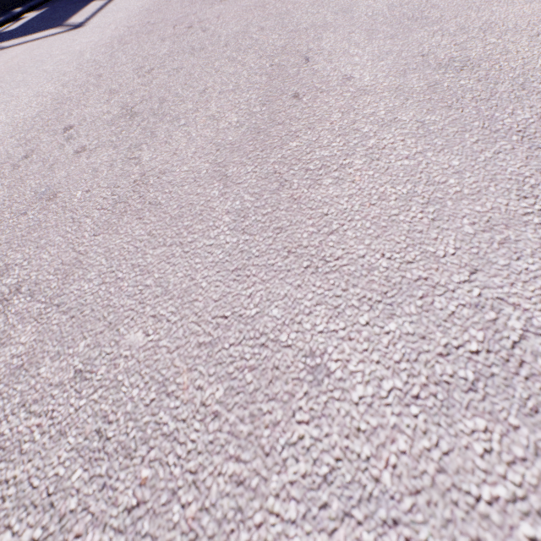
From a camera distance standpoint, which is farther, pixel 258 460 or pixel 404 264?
pixel 404 264

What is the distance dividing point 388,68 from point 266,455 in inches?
52.2

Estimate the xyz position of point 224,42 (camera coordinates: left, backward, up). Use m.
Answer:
(0.27, -1.59, 1.34)

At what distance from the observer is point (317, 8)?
163 centimetres

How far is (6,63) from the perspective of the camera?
2359mm

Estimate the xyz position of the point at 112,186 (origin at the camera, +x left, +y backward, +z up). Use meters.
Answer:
(0.55, -0.93, 0.29)

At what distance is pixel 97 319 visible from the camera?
0.62 meters

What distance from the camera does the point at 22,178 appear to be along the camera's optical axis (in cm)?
109

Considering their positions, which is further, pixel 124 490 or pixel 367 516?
pixel 124 490

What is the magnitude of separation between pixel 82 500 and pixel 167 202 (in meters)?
0.69

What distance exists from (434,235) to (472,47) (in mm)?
964

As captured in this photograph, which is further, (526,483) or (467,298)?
(467,298)

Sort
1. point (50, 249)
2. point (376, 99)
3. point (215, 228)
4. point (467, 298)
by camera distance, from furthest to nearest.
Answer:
1. point (376, 99)
2. point (50, 249)
3. point (215, 228)
4. point (467, 298)

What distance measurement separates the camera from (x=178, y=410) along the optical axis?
48cm

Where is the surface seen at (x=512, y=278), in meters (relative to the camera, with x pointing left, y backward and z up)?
(-0.45, -0.50, -0.01)

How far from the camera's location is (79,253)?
2.52 feet

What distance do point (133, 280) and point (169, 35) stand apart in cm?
210

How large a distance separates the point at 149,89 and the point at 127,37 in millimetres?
1222

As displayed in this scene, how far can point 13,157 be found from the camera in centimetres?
122

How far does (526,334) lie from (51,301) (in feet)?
3.28

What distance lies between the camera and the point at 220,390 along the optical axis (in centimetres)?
48

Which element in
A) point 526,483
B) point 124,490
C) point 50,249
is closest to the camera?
point 526,483

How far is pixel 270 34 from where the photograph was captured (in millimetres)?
1523
